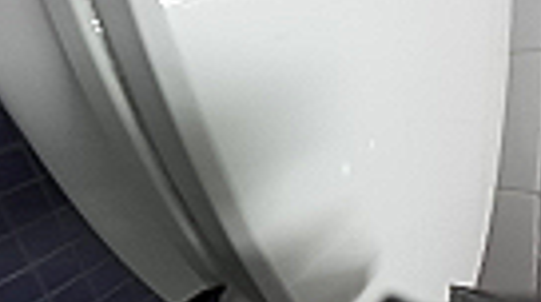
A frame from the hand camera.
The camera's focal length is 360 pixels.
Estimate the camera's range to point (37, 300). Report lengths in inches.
About 18.6 inches.
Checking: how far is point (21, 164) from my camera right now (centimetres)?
About 46.0 centimetres.
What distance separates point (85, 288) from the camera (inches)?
About 20.4 inches.
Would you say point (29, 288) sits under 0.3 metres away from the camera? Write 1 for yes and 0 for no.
0
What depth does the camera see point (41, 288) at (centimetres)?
About 47.6 centimetres.
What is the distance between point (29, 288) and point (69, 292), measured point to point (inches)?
About 2.1 inches.
